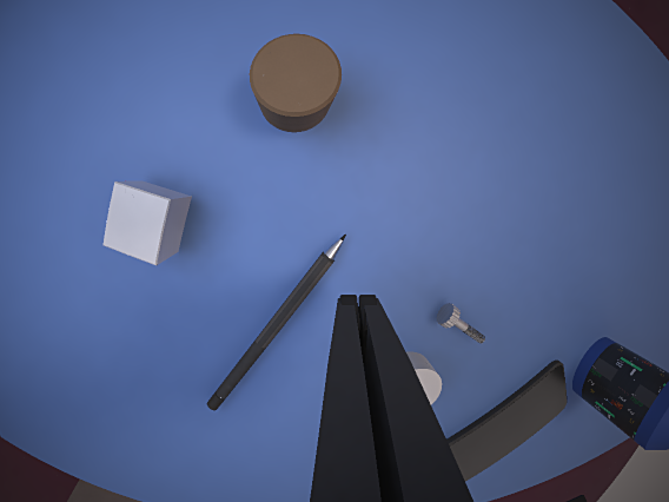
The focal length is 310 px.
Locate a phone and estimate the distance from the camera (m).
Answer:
[510,422], 0.209 m

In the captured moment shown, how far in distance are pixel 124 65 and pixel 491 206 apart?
0.770ft

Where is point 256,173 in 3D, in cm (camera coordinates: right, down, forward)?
(-4.0, -3.9, 15.3)

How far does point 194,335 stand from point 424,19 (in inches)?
9.10

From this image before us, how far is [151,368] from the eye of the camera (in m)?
0.17

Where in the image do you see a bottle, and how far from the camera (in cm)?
[630,394], 15.5 cm

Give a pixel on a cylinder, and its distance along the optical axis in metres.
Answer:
(295, 81), 0.108 metres

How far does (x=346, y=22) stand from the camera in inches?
5.53

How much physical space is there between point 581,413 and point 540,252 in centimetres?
23.6

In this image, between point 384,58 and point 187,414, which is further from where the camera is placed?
point 187,414

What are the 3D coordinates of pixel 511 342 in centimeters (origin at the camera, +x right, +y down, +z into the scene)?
(13.0, 6.8, 19.8)

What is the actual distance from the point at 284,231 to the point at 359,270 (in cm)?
4.6

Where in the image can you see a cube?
[146,220]

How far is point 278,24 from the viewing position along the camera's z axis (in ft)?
0.45

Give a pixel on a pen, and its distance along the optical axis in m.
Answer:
(276, 323), 0.163 m

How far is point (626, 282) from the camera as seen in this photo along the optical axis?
0.21 meters

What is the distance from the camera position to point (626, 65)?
166 mm

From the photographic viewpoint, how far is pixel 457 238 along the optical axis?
0.573ft

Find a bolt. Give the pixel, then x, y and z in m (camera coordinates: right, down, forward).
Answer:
(451, 318), at (0.068, 0.039, 0.170)

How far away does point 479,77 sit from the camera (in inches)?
6.13

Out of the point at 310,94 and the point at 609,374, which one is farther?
the point at 609,374

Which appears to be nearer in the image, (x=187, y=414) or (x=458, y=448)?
(x=187, y=414)

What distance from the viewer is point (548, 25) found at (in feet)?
0.50
